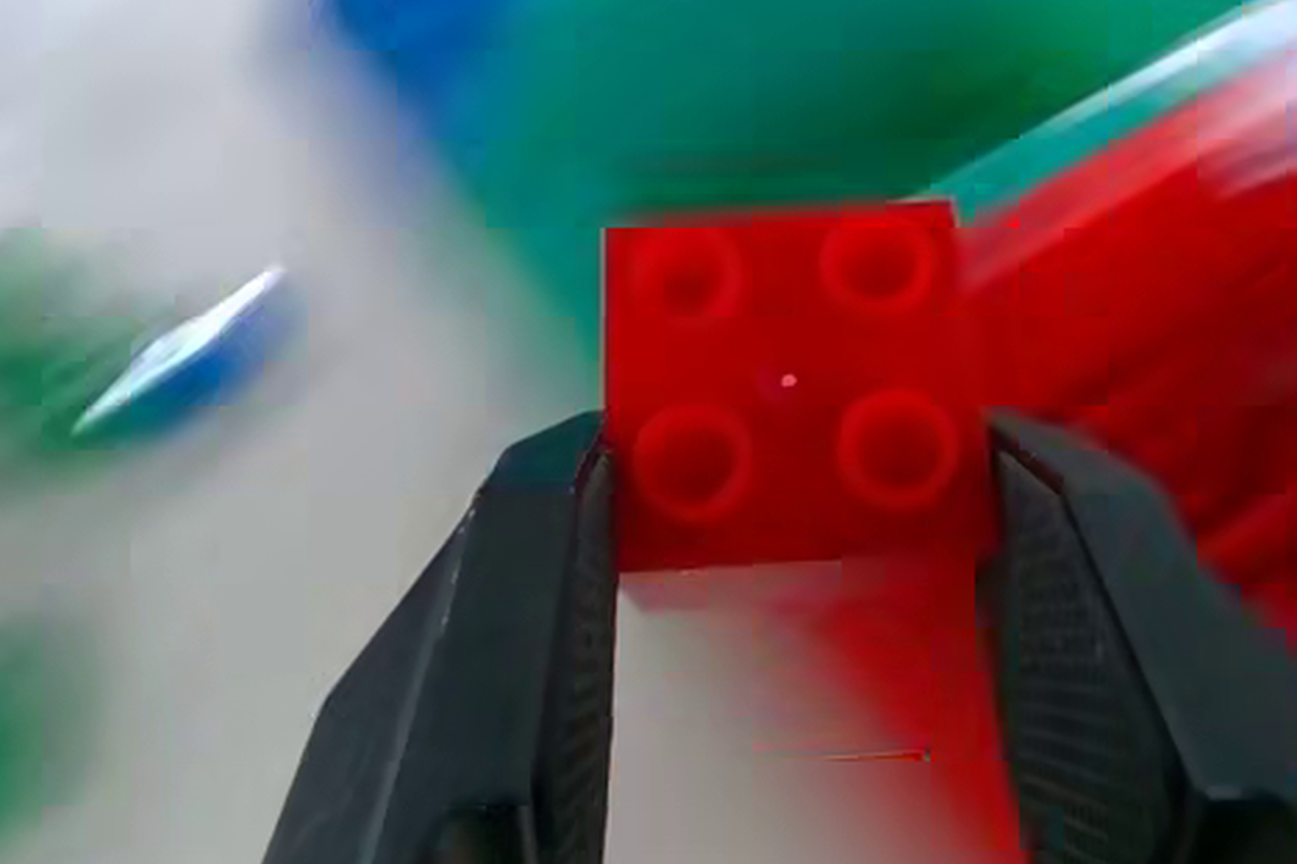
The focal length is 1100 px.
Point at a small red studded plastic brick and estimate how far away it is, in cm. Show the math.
Pixel: (792, 401)
Edge pixels: (607, 405), (975, 377)
Size in the image = sqrt((975 - 607)**2 + (405 - 377)**2) = 369 px
Actual size ~ 3.1 cm
Distance from the camera = focal length * actual size / size in the image = 1100 * 3.1 / 369 = 9.2 cm
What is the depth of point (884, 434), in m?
0.09
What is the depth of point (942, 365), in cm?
9.1
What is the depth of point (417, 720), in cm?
6.0
